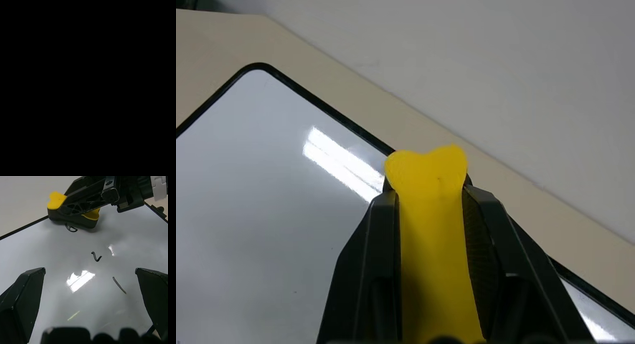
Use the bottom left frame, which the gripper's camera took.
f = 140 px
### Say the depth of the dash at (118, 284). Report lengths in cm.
16.6 centimeters.

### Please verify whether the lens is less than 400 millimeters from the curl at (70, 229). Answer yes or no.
Yes.

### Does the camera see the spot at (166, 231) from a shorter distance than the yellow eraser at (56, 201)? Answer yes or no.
No.

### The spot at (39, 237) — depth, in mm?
179 millimeters.

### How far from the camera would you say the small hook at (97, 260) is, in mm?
177 millimeters.

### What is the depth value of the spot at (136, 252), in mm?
194 millimeters.

